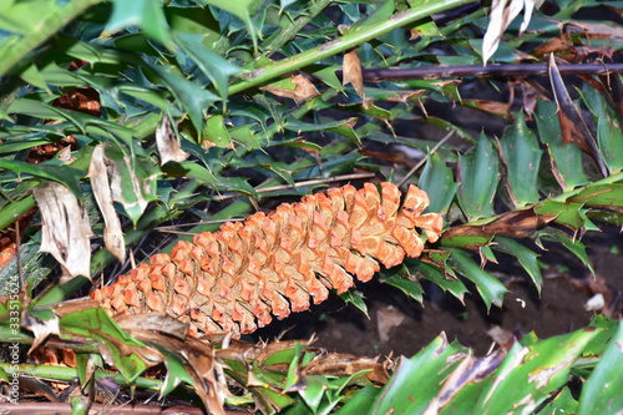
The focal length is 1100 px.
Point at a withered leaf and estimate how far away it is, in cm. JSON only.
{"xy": [573, 119], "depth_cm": 126.4}
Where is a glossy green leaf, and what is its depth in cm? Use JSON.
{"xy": [521, 161], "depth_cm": 131.4}
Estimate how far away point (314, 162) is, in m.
1.38
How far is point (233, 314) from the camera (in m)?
1.12
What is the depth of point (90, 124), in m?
0.98
